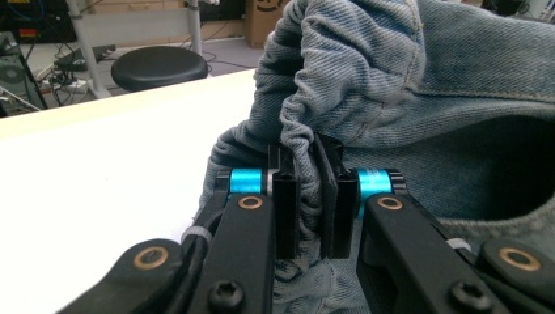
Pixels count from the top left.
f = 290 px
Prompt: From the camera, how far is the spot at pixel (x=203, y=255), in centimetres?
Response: Close to 6.5 cm.

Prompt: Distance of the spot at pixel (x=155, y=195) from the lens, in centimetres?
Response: It's 20.9 cm away.

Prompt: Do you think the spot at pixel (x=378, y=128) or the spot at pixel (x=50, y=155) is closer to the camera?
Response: The spot at pixel (x=378, y=128) is closest.

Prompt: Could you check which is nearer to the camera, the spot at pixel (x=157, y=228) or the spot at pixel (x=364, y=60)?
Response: The spot at pixel (x=364, y=60) is closer.

